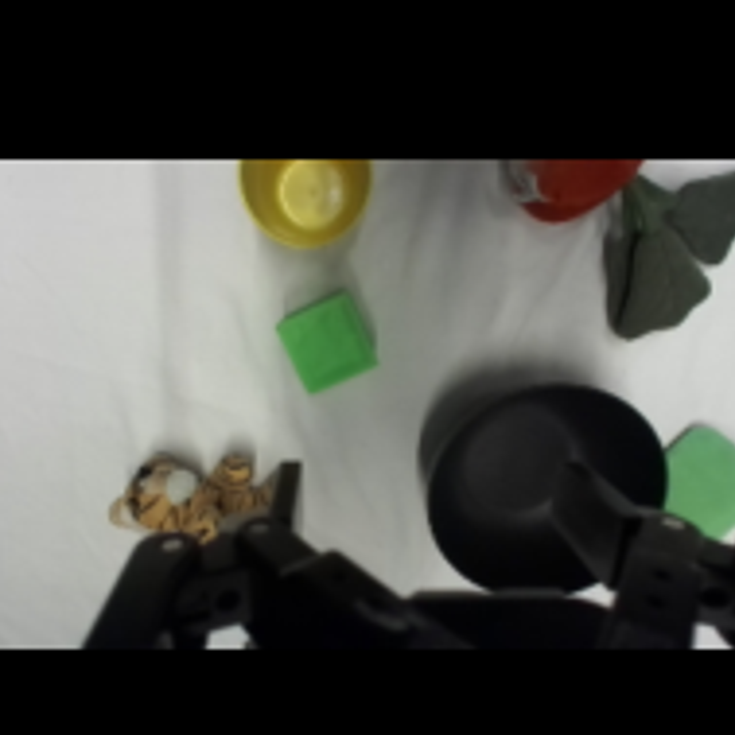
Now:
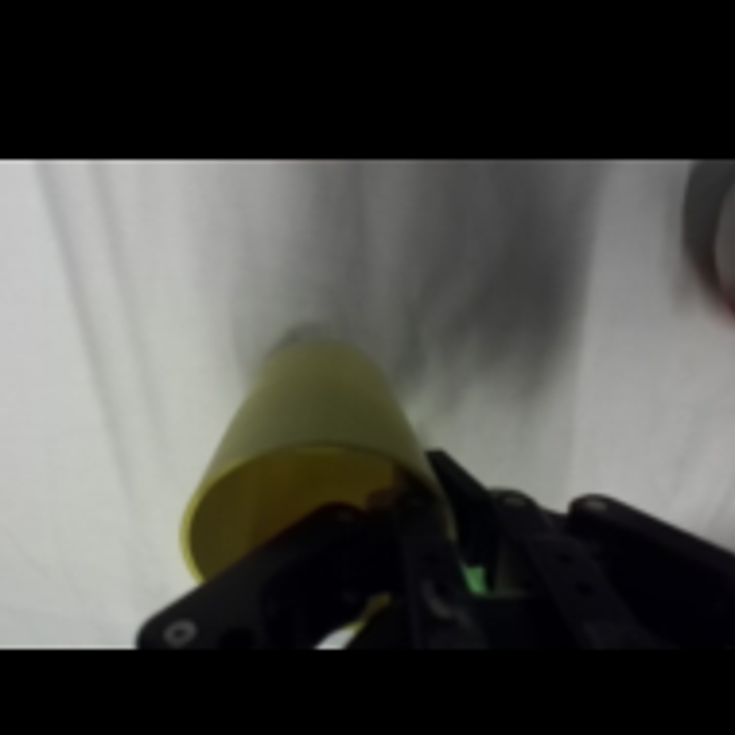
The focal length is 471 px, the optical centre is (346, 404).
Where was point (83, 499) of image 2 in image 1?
[123, 283]
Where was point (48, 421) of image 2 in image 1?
[111, 223]
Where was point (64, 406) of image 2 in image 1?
[124, 214]
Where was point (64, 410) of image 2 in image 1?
[124, 216]
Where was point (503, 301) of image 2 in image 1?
[400, 185]
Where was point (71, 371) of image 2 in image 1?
[134, 190]
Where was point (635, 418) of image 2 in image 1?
[469, 269]
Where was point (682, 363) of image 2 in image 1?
[495, 238]
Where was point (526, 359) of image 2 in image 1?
[411, 223]
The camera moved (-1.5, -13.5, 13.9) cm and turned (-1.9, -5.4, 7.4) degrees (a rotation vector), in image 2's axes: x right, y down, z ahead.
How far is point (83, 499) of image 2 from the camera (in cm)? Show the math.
Same point in image 1: (123, 283)
Lens distortion: small
Corrected for the turn = (123, 283) rotated by (1.9, 5.4, -7.4) degrees = (160, 298)
Shift in y = 298 − 499 = -201 px
Pixels from centre = 298 − 404 = -106 px
Depth = (focal length × move down − pixels from centre × move ahead) ÷ shift = (471 × (-13.5) − (-106) × 13.9) ÷ (-201) = (-6358.5 − (-1473.4)) ÷ (-201) = -4885.1 ÷ (-201) = 24.3 cm
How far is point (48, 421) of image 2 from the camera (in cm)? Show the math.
Same point in image 1: (111, 223)
Lens distortion: small
Corrected for the turn = (111, 223) rotated by (1.9, 5.4, -7.4) degrees = (140, 241)
Shift in y = 241 − 421 = -180 px
Pixels from centre = 241 − 404 = -163 px
Depth = (focal length × move down − pixels from centre × move ahead) ÷ shift = (471 × (-13.5) − (-163) × 13.9) ÷ (-180) = (-6358.5 − (-2265.7)) ÷ (-180) = -4092.8 ÷ (-180) = 22.7 cm
